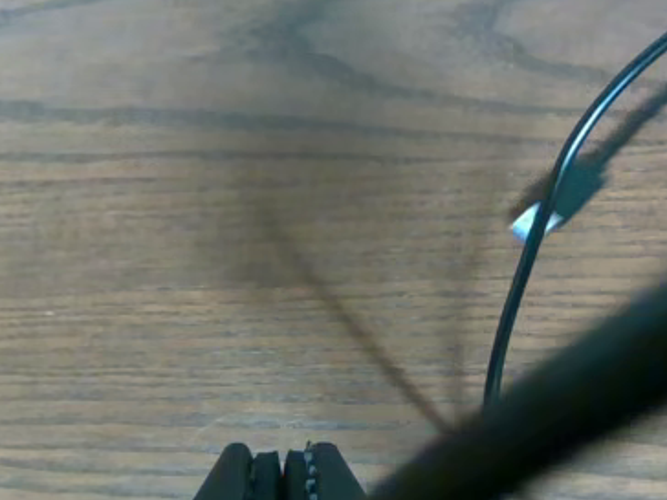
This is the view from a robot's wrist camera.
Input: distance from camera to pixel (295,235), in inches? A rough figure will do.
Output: ~10 inches
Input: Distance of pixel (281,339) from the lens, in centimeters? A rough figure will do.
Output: ~24 centimeters
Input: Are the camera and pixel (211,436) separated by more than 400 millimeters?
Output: No
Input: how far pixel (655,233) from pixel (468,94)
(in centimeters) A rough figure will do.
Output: ~9 centimeters
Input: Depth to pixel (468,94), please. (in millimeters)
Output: ~261 millimeters
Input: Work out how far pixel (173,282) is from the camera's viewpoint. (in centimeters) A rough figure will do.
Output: ~24 centimeters
